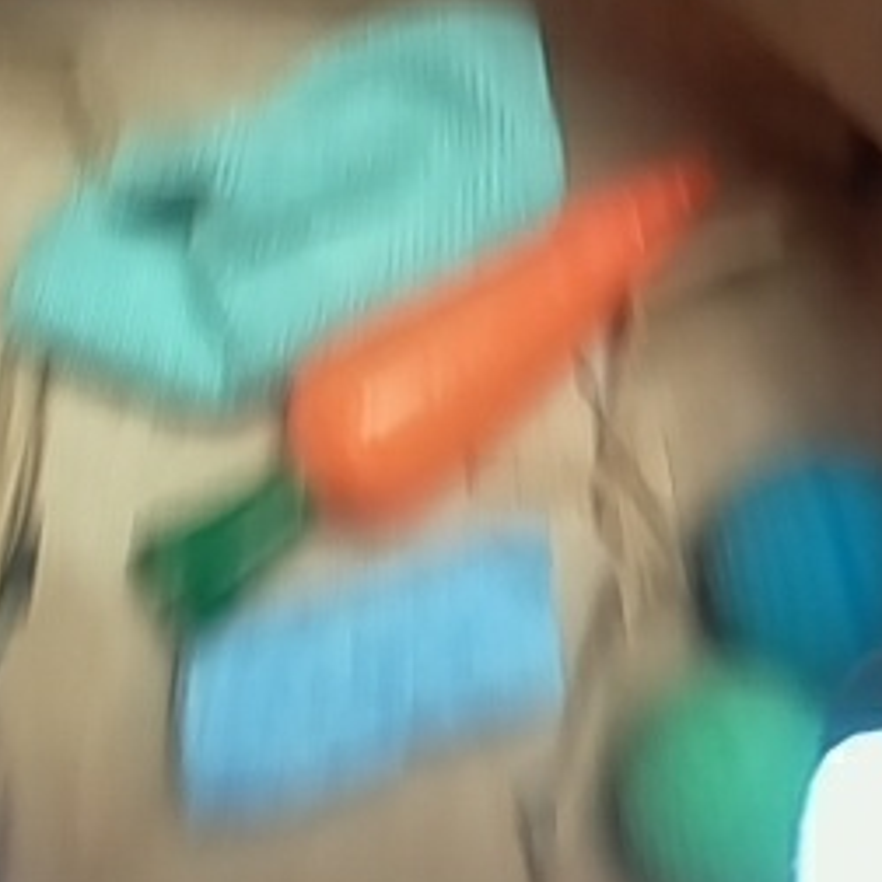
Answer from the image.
### Which half of the photo should I crop off to remove the green ball, right or left?
right

### Where would you grab the green ball, its right or left side, to pull it out toward the nearest side edge of the image?
right

